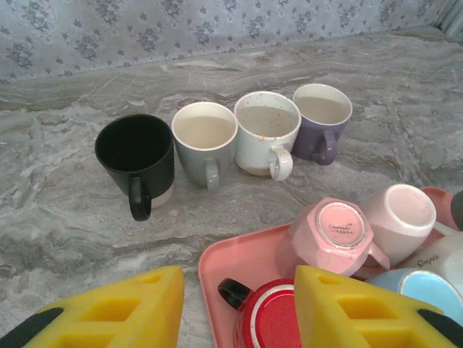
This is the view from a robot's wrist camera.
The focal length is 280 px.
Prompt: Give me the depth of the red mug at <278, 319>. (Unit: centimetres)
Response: 24.0 centimetres

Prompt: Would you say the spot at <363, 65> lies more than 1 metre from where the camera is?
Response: no

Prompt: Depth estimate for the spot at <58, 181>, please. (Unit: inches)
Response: 16.0 inches

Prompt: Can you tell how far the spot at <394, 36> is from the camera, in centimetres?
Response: 69.2 centimetres

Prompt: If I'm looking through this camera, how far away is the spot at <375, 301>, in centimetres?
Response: 6.8 centimetres

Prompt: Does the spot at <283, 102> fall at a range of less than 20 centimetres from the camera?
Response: no

